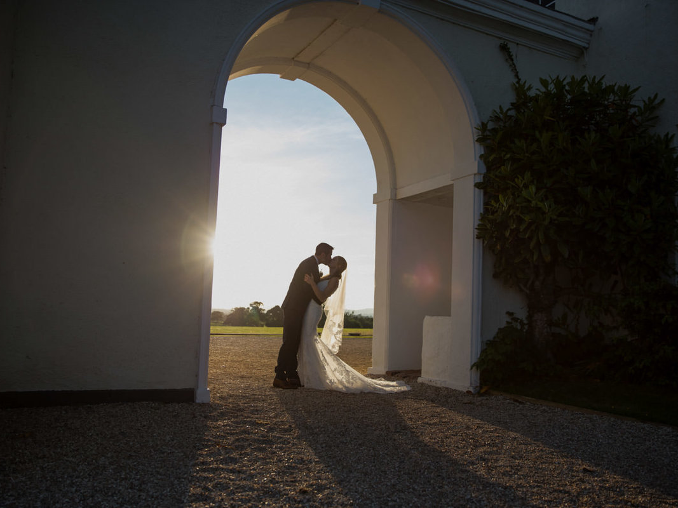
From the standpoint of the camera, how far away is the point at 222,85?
220 inches

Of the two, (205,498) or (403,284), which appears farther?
(403,284)

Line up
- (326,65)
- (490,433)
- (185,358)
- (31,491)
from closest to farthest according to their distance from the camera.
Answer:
(31,491) → (490,433) → (185,358) → (326,65)

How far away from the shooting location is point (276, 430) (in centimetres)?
430

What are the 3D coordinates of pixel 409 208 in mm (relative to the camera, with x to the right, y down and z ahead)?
(1086, -698, 8353)

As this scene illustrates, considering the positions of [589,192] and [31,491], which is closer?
[31,491]

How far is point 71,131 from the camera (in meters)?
5.04

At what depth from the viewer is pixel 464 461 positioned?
3633 mm

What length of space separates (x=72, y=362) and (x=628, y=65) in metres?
7.69

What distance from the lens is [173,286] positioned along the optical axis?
5.32m

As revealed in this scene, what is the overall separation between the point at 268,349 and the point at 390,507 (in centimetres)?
796

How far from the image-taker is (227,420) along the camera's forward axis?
15.0ft

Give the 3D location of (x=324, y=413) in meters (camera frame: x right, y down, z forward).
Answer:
(-0.13, 1.46, 4.99)

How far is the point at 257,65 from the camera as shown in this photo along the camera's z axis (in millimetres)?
7751

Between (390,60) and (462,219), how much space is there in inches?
93.0

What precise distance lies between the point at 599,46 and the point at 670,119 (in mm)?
1637

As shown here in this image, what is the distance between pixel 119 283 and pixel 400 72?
4.59 metres

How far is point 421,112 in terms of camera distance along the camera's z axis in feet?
24.9

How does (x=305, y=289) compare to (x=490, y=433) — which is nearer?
(x=490, y=433)

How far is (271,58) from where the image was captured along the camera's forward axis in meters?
7.75

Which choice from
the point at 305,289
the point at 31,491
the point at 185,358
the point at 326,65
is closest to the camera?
the point at 31,491

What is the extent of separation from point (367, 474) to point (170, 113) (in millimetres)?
3924
